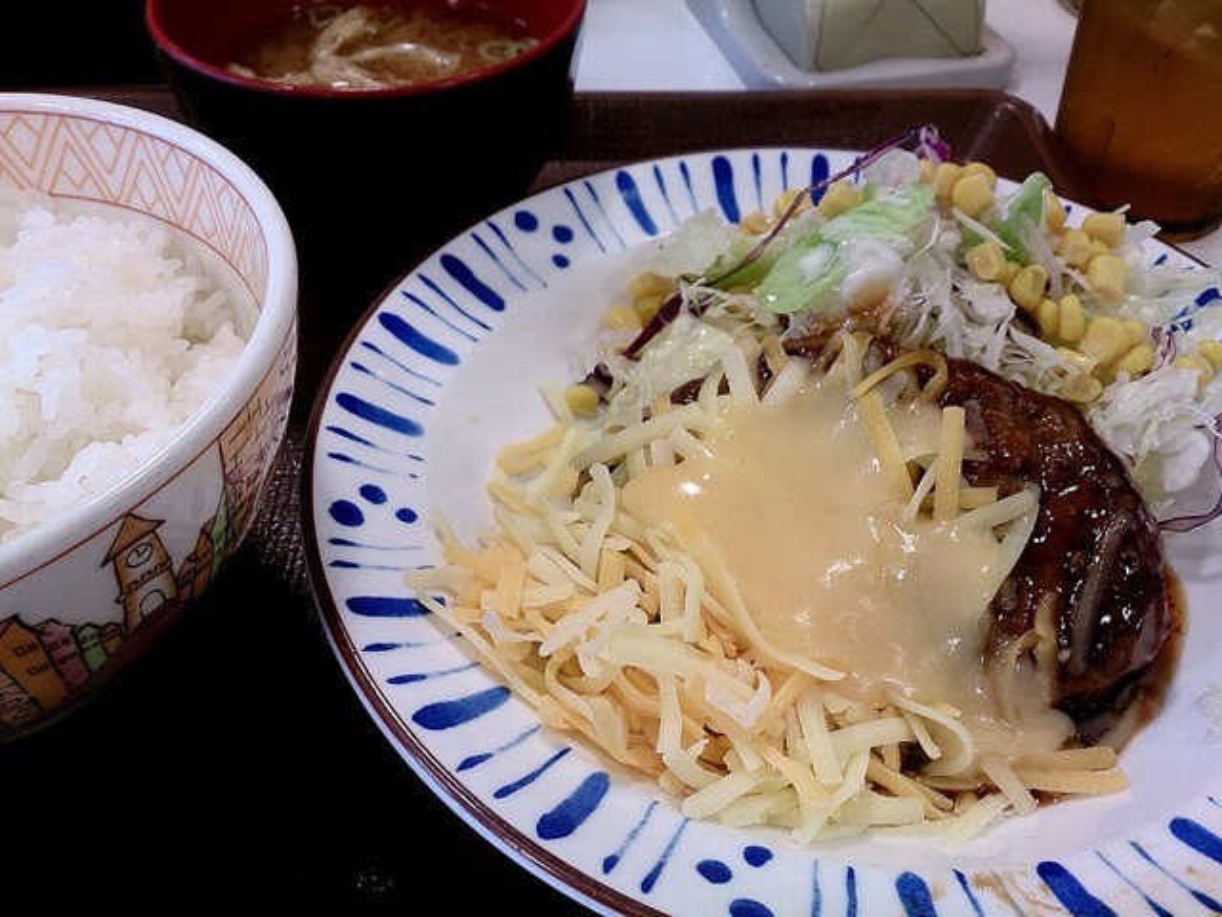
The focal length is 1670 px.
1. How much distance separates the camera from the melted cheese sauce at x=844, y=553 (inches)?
It's 14.0 in away.
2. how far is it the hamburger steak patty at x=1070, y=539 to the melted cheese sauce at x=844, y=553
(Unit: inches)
approx 1.9 in
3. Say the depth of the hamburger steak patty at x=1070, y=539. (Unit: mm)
It's about 359 mm away.
